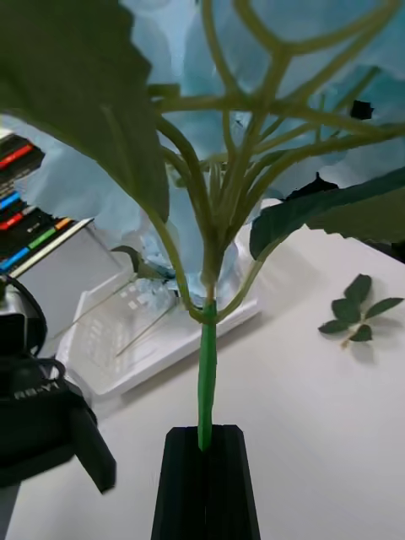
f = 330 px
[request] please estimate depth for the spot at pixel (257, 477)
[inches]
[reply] About 14.5 in
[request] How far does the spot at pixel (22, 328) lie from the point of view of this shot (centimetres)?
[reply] About 22.7 cm
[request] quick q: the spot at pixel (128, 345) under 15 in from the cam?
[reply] No
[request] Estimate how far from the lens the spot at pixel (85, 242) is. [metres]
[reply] About 2.177 m
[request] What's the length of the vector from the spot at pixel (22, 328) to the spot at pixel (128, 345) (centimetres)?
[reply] About 49.7 cm
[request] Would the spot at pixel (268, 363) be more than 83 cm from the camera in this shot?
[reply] No
